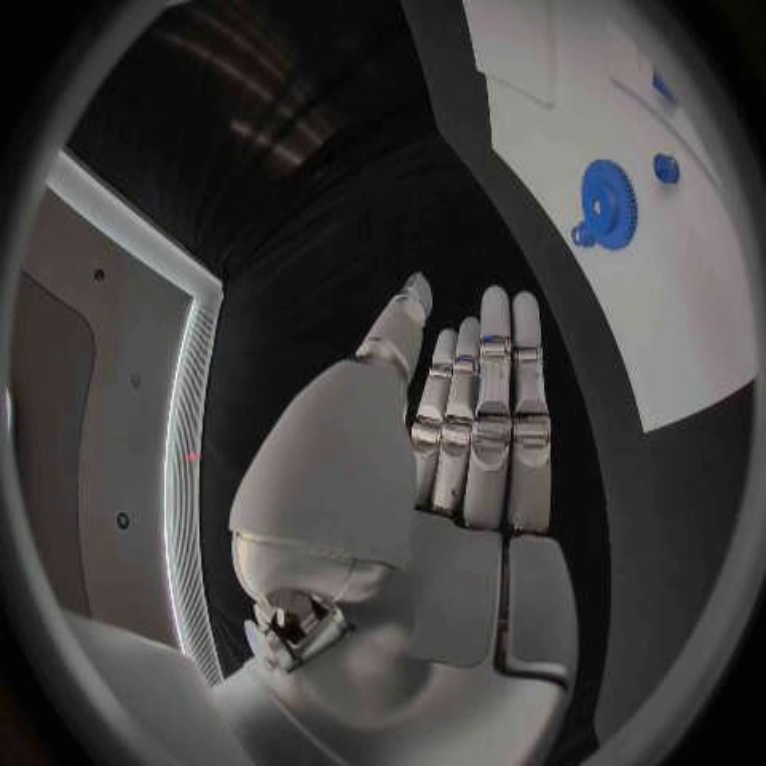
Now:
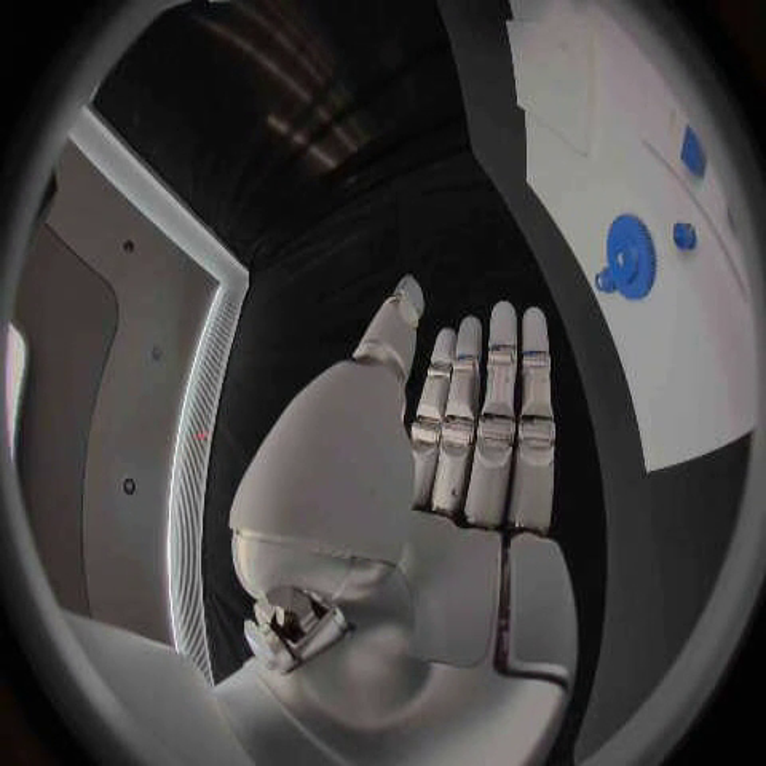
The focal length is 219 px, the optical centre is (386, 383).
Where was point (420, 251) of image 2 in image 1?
[392, 238]
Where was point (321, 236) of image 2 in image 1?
[292, 236]
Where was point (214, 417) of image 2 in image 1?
[200, 434]
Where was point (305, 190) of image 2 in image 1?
[273, 191]
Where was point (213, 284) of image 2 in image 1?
[186, 300]
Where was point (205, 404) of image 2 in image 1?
[189, 422]
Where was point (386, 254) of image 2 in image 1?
[358, 245]
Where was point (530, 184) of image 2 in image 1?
[497, 151]
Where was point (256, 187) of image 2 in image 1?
[222, 195]
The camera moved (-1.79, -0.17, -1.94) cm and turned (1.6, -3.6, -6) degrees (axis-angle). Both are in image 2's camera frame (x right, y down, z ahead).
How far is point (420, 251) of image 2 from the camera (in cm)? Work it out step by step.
In image 1: (392, 238)
Lens distortion: too large to triangulate
Estimated depth ~ 84.4 cm
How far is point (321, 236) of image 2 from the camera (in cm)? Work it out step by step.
In image 1: (292, 236)
Lens distortion: too large to triangulate
Estimated depth ~ 121.6 cm
